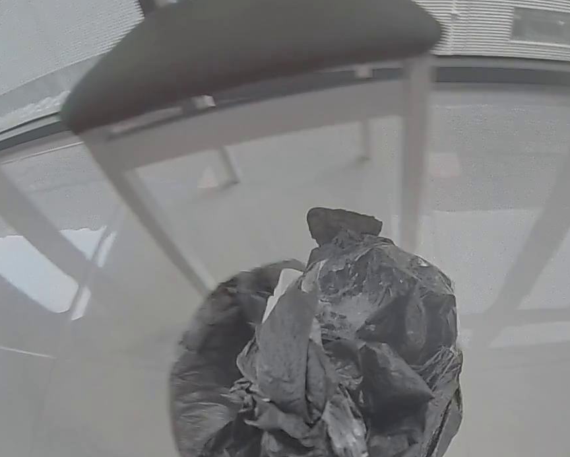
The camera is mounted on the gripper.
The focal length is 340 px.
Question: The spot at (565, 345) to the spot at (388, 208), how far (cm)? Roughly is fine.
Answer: Estimated: 44 cm.

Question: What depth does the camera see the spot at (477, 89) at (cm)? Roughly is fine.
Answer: Estimated at 94 cm.

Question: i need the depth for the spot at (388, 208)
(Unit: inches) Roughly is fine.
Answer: Maybe 28 in.

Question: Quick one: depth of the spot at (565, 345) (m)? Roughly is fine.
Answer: Its depth is about 0.42 m.

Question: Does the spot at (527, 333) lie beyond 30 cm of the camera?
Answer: Yes.

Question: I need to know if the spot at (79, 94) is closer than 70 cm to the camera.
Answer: Yes.

